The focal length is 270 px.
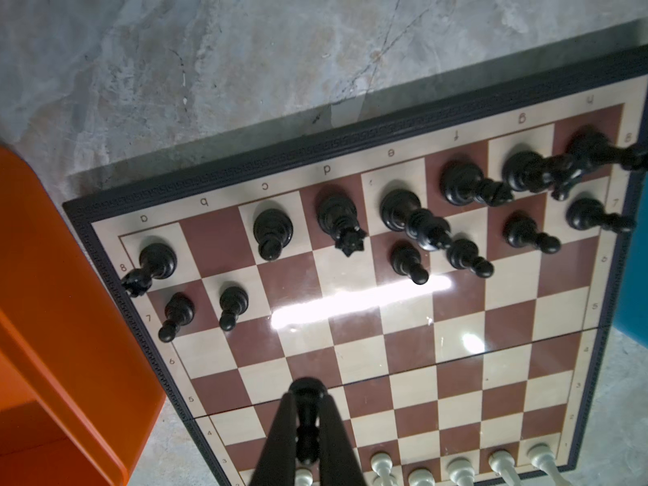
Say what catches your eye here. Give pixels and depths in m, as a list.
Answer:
- black pawn [305,389]: 0.096 m

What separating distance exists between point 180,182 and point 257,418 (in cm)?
15.3

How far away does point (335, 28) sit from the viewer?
0.13 metres

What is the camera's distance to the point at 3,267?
10.5cm

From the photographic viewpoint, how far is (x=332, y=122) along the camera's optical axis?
0.14 m

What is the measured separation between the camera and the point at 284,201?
135mm

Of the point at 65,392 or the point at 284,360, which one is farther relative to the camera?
the point at 284,360

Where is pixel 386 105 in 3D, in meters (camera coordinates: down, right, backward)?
(-0.064, 0.030, -0.141)

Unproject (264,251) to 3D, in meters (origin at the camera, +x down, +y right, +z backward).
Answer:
(0.003, -0.024, -0.109)

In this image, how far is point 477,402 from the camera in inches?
7.89

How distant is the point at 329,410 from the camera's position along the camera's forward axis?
0.08m

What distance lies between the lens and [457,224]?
0.15 metres

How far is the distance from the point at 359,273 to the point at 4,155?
18.4 cm

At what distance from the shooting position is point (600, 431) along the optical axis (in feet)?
0.83

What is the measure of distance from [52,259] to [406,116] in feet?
0.60

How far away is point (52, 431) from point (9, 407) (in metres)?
0.03

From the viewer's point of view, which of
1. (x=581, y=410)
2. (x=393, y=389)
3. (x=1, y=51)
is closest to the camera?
(x=1, y=51)

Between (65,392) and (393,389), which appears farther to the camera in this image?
(393,389)
